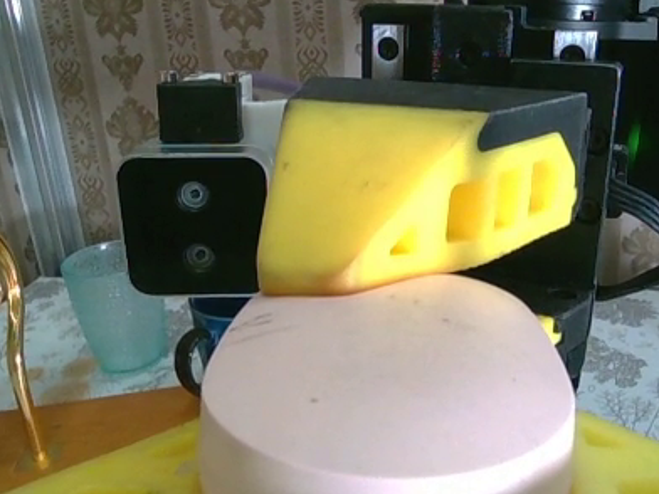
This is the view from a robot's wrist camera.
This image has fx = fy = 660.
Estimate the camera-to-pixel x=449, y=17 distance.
14.7 centimeters.
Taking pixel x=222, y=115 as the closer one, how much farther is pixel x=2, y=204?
56.1 centimeters.
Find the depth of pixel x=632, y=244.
66.4 centimeters.
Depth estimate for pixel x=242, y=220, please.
18.2 centimeters.
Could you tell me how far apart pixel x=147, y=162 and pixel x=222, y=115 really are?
2.5 centimeters.
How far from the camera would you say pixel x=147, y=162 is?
17.6 centimeters.
